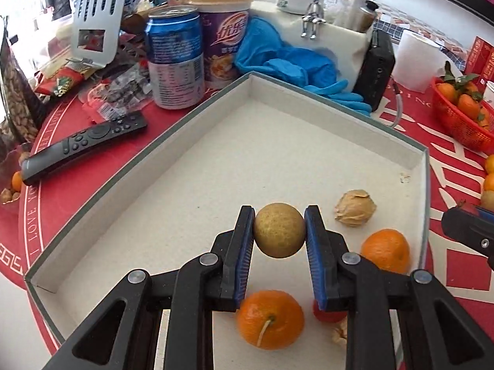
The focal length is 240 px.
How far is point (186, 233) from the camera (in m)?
0.152
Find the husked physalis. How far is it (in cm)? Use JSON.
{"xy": [355, 208], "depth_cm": 16.0}
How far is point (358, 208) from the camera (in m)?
0.160
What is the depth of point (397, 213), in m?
0.186
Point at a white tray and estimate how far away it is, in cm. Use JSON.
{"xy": [222, 160], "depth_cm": 20.3}
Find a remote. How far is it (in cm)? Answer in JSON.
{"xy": [84, 148], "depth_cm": 17.6}
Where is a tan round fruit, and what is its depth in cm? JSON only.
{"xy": [279, 230], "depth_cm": 10.2}
